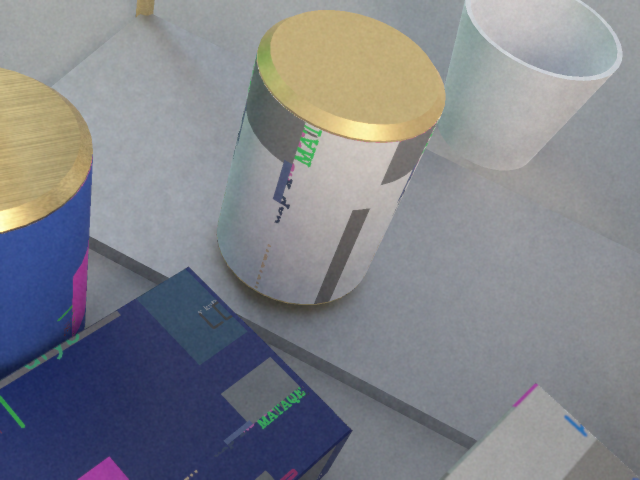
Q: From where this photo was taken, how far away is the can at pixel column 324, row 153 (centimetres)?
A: Seen from the camera, the can at pixel column 324, row 153 lies at a depth of 28.8 centimetres.
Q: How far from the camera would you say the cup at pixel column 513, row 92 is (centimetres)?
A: The distance from the camera to the cup at pixel column 513, row 92 comes out to 41.8 centimetres.
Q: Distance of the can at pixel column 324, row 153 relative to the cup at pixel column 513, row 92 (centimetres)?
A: Measured point to point, the cup at pixel column 513, row 92 and the can at pixel column 324, row 153 are 16.9 centimetres apart.
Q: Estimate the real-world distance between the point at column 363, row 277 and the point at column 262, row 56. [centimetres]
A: The direct distance between the point at column 363, row 277 and the point at column 262, row 56 works out to 12.4 centimetres.
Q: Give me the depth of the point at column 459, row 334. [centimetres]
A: The estimated depth of the point at column 459, row 334 from the camera is 37.4 centimetres.
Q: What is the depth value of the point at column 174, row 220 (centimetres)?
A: From the look of it, the point at column 174, row 220 is 37.6 centimetres from the camera.
